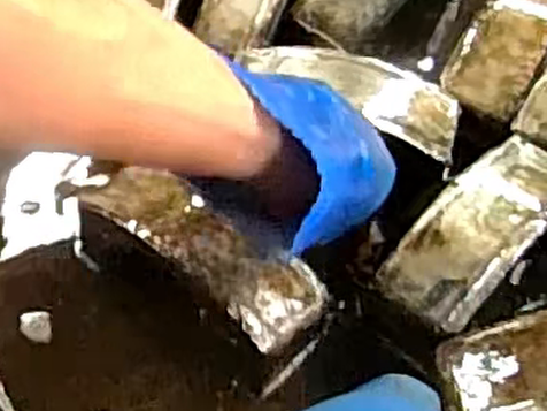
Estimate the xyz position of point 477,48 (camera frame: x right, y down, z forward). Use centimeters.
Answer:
(14.2, -10.9, 62.6)

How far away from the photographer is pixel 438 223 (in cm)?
52.6

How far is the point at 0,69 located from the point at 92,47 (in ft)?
0.123

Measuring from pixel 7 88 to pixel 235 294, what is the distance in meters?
0.209

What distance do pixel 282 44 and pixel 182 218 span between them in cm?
17.9

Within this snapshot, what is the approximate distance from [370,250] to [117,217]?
16.5 centimetres

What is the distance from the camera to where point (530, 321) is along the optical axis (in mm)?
479

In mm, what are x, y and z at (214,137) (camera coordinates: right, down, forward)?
(-28, -32, 407)

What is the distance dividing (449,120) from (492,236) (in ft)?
0.356

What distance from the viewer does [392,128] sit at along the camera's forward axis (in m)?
0.569

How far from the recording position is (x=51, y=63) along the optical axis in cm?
32.9

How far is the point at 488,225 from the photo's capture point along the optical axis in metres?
0.524

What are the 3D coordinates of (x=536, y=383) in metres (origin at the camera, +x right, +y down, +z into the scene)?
(0.134, 0.092, 0.459)

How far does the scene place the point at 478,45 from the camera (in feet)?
2.069

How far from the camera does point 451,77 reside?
624 mm

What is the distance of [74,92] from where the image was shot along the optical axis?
13.55 inches

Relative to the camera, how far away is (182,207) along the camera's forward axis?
52.1cm
